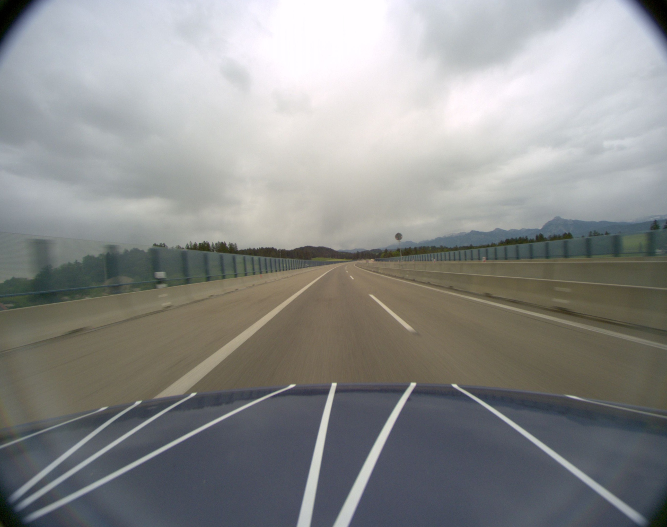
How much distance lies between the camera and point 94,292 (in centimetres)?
749

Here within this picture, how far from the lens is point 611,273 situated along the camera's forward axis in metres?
6.60

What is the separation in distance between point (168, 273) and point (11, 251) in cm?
547

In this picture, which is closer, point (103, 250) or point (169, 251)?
point (103, 250)

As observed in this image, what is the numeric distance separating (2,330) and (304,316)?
6.24 meters

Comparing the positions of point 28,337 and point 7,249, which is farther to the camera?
point 7,249

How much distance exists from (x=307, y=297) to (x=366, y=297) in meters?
3.03

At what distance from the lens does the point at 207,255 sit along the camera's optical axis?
1425 centimetres

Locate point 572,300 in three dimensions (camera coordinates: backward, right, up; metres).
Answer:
(-6.04, 6.14, -0.88)

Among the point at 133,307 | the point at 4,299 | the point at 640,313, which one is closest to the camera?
the point at 640,313

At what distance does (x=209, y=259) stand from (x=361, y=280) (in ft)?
42.0

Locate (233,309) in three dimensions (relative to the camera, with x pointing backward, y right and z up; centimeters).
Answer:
(-898, -389, -166)

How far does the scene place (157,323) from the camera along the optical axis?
7167mm

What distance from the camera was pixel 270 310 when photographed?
8.62 meters

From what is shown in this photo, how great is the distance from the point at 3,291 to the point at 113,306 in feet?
6.54

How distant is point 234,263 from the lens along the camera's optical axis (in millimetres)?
18255

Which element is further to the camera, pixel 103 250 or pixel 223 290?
pixel 223 290

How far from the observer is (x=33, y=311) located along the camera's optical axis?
610 cm

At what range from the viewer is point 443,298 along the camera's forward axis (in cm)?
1001

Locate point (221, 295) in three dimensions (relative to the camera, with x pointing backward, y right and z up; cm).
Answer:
(-1269, -611, -160)

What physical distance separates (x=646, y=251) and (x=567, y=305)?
19055mm

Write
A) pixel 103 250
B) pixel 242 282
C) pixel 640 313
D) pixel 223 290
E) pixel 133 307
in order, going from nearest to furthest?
1. pixel 640 313
2. pixel 133 307
3. pixel 103 250
4. pixel 223 290
5. pixel 242 282

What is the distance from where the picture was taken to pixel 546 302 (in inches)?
268
